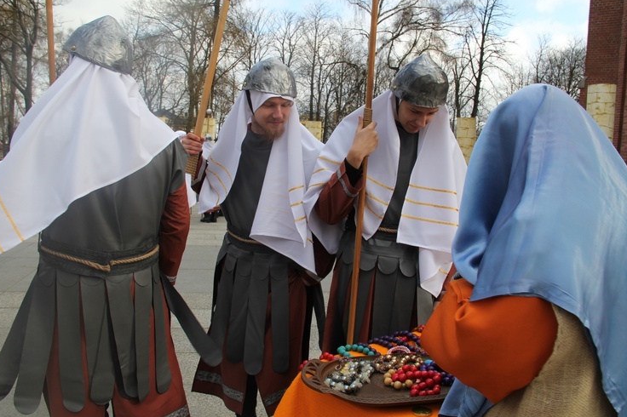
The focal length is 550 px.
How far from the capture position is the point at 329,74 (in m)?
27.6

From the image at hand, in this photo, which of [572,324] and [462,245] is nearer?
[572,324]

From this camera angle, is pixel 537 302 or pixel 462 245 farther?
pixel 462 245

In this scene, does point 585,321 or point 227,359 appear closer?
point 585,321

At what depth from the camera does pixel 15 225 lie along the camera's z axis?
1.89 meters

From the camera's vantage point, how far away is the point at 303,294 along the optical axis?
278 cm

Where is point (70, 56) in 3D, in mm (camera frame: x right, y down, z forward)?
(-980, -613, 2207)

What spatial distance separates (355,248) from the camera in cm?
243

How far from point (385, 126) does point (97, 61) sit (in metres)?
1.26

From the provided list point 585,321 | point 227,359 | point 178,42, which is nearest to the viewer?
point 585,321

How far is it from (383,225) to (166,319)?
1.06 meters

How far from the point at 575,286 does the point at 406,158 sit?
5.29 ft

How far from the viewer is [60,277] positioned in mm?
2094

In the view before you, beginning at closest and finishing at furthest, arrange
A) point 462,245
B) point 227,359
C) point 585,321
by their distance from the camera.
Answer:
point 585,321
point 462,245
point 227,359

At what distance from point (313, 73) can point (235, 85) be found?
8.72 meters

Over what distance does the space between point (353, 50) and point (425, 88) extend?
23440mm

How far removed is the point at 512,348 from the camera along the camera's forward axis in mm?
1041

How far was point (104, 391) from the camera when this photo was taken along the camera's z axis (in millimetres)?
2136

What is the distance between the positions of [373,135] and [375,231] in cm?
44

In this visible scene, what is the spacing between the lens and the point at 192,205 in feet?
8.98

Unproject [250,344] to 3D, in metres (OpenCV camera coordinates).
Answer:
(-0.30, 0.66, 2.65)

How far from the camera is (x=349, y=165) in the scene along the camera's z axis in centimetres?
242

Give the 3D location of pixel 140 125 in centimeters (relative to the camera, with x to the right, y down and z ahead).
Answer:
(-67, -32, 211)
